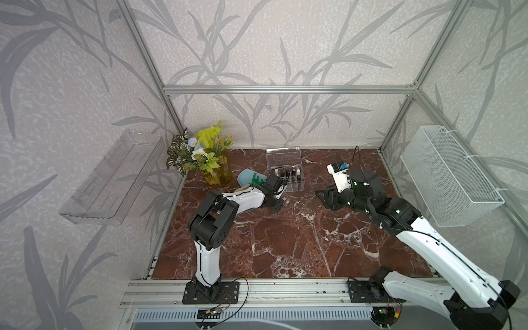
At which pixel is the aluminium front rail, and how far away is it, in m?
(138, 292), 0.767 m
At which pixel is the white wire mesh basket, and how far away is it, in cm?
(457, 194), 62.1 cm
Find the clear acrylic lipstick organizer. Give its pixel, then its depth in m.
(288, 159), 1.183 m
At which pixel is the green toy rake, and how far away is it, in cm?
(255, 180), 106.9 cm
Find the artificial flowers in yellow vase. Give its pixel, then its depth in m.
(205, 151), 0.898 m
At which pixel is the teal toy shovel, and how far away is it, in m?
(245, 176), 1.090 m
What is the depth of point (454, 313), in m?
0.433
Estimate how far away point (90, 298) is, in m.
0.622
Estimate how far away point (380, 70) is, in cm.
92.4
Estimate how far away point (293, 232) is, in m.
0.901
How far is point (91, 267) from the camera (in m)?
0.625
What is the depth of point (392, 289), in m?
0.611
